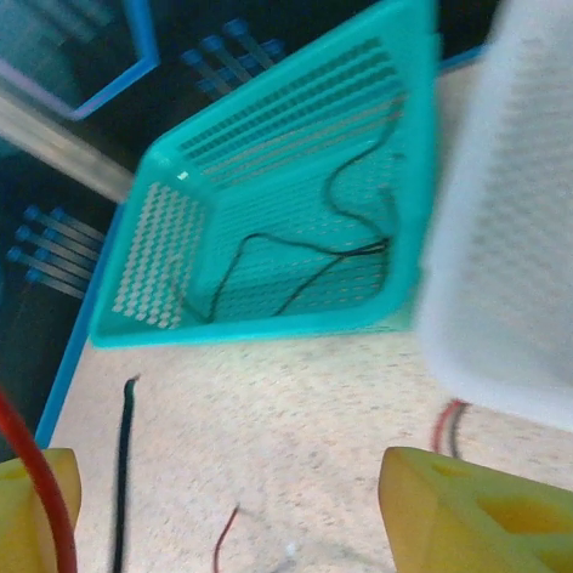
<question>Between saying the white basket @ (515, 310) is on the photo's right and saying it is on the photo's left, which is accurate, the first or the second?</question>
<answer>The first.</answer>
<question>If this photo were flipped top to bottom, which half would the part of the white basket @ (515, 310) appear in, left or right?</question>
<answer>Right.</answer>
